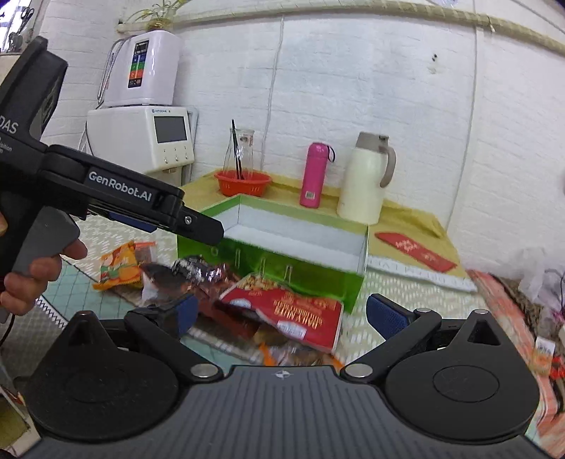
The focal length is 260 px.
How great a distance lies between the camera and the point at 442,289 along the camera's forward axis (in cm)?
41.7

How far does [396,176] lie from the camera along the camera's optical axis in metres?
0.762

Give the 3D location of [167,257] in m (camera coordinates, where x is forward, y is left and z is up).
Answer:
(0.403, 0.190, -0.046)

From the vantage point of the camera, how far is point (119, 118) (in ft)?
2.415

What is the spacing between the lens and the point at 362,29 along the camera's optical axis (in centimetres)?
63.6

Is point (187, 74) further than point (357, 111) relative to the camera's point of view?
Yes

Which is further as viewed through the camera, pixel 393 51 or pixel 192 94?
pixel 192 94

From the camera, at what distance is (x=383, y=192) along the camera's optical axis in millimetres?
698

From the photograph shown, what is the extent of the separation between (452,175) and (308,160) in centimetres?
46.6

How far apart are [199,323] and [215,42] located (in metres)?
0.974

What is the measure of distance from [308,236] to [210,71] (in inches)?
29.57

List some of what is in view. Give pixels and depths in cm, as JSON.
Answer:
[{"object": "green box", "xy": [282, 268], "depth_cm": 33.3}, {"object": "red nut packet", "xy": [286, 311], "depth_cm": 26.4}]

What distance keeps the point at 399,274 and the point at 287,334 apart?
309 millimetres

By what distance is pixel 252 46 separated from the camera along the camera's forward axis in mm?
761

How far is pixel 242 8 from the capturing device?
2.233ft

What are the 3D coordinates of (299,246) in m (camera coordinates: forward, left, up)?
(0.514, -0.032, -0.031)

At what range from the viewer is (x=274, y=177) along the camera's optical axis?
0.879 meters
